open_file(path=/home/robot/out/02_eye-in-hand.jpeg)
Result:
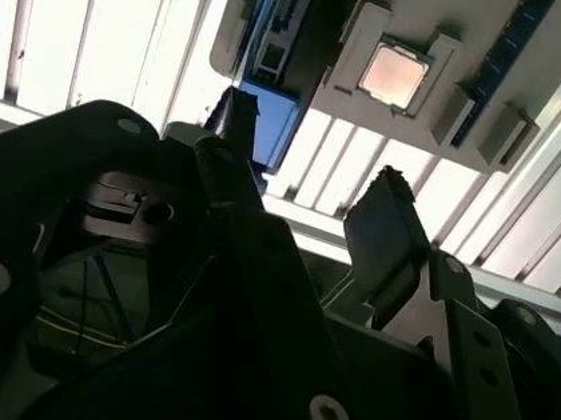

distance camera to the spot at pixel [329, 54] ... 0.169 m
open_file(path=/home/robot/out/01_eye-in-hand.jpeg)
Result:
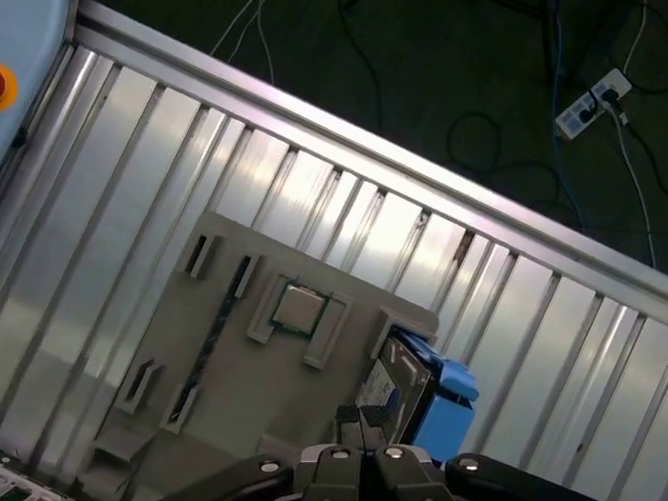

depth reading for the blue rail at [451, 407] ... 0.186 m
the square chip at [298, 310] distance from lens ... 0.327 m
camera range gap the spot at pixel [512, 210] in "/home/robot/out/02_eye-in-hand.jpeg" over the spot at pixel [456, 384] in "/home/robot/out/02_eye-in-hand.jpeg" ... 0.307 m
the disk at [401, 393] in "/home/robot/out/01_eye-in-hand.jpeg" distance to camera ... 0.214 m
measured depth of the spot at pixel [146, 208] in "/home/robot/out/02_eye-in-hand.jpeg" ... 0.102 m
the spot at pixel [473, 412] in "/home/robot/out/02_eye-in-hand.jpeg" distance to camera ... 0.076 m
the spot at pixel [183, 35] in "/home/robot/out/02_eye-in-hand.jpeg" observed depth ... 0.321 m
